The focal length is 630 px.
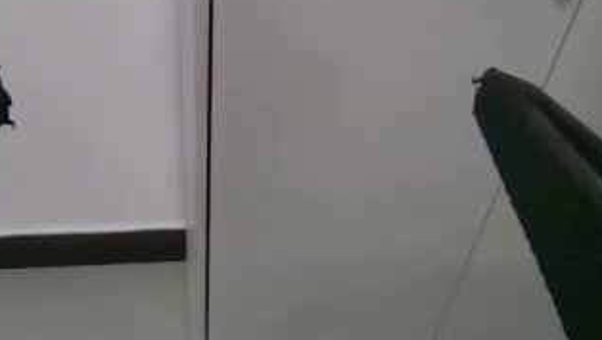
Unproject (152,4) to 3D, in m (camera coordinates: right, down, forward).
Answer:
(-0.152, -0.168, 0.610)

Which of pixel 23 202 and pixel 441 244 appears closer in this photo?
pixel 441 244

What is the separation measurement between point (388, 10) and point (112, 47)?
0.36 m

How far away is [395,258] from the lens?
0.55 metres

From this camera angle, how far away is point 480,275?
1.953ft

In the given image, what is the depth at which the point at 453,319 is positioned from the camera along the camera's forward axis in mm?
645

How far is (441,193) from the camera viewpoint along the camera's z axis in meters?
0.50

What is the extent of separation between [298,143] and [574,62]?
188 mm

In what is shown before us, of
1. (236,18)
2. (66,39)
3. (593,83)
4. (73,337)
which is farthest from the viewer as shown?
(73,337)

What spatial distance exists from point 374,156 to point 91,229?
489 mm

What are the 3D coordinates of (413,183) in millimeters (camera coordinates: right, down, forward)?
(81, 9, 490)

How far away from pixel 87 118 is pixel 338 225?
33.9cm

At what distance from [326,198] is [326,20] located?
15.6cm

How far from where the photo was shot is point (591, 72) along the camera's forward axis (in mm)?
447

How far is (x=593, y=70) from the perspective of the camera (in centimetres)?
44.6

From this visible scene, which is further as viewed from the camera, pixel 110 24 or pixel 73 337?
pixel 73 337

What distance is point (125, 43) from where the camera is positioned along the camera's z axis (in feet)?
2.07

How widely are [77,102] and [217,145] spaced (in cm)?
31.8

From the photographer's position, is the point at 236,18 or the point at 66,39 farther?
the point at 66,39

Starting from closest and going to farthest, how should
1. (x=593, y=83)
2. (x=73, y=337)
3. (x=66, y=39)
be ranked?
(x=593, y=83), (x=66, y=39), (x=73, y=337)

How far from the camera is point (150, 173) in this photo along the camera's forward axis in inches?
30.05

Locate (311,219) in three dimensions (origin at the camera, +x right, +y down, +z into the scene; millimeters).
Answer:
(6, 38, 497)

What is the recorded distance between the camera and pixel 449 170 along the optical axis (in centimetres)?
48.7
